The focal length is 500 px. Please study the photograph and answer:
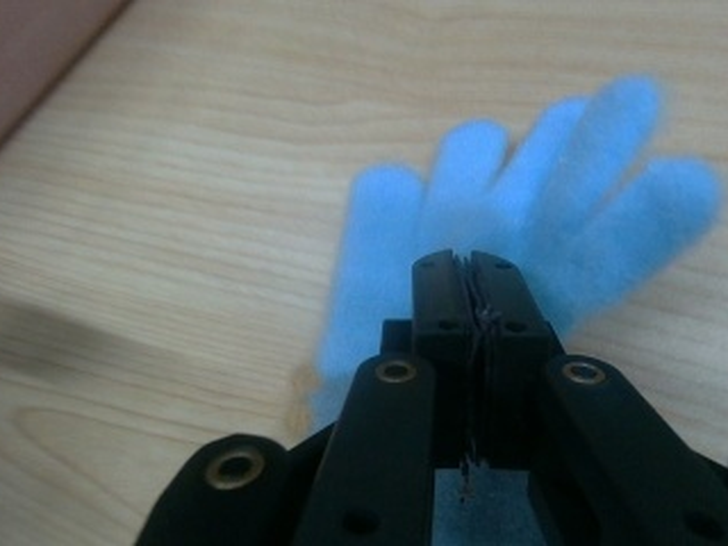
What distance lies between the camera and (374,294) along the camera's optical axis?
11.1 centimetres

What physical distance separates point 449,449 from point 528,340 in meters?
0.021

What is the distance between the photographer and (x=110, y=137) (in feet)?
0.647

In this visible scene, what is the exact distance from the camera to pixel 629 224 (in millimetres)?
103

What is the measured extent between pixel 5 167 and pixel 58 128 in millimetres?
24

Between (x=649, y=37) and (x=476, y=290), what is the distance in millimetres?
136

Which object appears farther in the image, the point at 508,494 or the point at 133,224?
the point at 133,224

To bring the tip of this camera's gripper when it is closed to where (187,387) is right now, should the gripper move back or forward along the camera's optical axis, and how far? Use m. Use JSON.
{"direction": "forward", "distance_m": 0.028}

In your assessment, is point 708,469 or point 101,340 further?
point 101,340

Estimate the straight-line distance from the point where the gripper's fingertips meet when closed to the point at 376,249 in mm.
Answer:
22

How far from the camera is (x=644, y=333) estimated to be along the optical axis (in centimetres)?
11.6

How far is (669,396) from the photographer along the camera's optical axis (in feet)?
0.355

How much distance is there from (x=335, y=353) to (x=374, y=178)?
0.199 ft

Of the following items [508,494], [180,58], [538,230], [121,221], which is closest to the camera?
[508,494]

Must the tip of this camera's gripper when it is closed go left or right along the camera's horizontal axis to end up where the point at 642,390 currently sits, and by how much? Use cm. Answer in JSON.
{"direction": "right", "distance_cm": 4.6}

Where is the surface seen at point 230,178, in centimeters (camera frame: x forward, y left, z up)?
(17.3, 4.5, 3.2)

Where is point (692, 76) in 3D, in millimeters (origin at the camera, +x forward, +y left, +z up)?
(149, -106, 64)

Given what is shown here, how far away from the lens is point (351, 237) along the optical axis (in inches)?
5.67

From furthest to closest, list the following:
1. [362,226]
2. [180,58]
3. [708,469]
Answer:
1. [180,58]
2. [362,226]
3. [708,469]

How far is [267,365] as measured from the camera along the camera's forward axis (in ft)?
0.449

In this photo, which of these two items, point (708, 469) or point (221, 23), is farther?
point (221, 23)

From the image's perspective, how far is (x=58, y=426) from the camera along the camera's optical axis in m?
0.143

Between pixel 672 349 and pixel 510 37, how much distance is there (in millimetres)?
124

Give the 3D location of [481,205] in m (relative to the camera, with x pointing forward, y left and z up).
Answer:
(0.113, -0.027, 0.016)

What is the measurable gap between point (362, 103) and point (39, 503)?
15.1 cm

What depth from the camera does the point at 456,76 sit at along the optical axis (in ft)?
0.566

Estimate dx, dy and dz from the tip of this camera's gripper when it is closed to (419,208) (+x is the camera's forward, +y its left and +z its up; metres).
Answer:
(0.009, 0.006, 0.022)
